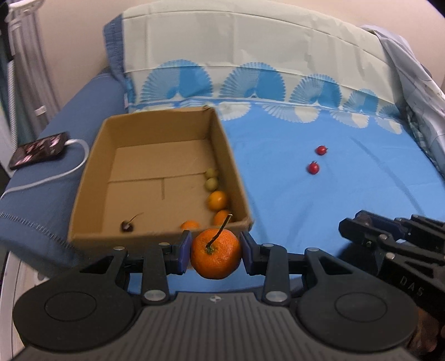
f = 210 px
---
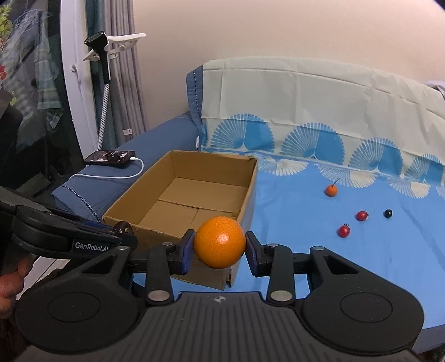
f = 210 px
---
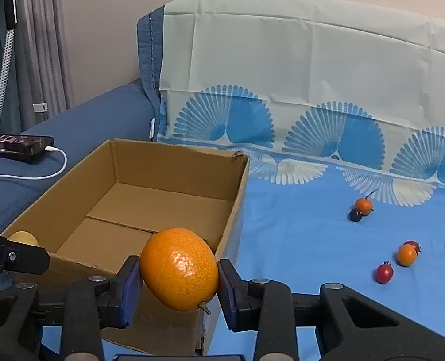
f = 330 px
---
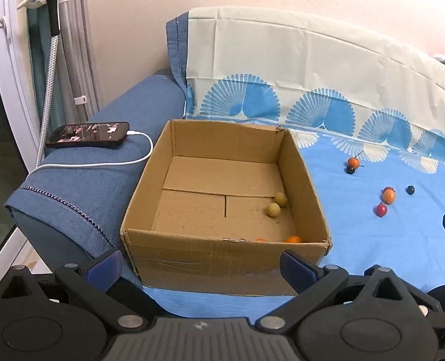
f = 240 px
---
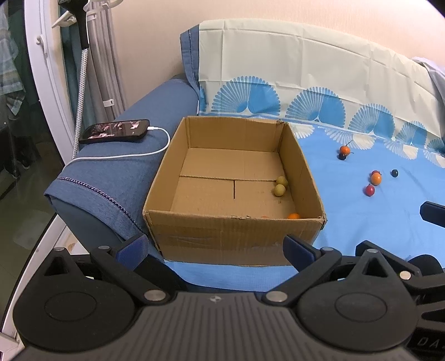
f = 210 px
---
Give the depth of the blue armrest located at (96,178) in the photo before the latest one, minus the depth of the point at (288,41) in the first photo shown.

-11 inches

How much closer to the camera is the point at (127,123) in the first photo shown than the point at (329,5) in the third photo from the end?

10 inches

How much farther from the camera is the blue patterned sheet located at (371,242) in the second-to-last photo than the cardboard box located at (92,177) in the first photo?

4 inches

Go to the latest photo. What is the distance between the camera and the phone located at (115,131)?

Approximately 16 inches

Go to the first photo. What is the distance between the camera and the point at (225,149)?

Approximately 17 inches

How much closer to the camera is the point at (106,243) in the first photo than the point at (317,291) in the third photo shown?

9 inches

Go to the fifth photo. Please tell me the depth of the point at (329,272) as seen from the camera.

Approximately 3 inches

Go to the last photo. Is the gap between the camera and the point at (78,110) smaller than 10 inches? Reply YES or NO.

NO

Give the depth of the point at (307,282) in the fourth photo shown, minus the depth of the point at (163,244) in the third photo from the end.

-1 inch

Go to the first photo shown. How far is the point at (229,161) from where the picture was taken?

Approximately 15 inches

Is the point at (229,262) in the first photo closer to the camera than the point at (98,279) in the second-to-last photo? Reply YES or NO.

NO

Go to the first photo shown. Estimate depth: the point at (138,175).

Approximately 19 inches

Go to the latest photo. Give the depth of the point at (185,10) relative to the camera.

Approximately 27 inches

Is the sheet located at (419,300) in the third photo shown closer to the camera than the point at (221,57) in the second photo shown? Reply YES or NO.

YES

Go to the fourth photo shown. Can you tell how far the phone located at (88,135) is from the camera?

Approximately 15 inches

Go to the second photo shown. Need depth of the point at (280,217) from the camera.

Approximately 22 inches

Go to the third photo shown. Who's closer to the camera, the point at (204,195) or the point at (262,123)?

The point at (204,195)

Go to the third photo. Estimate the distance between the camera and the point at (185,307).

Approximately 5 inches

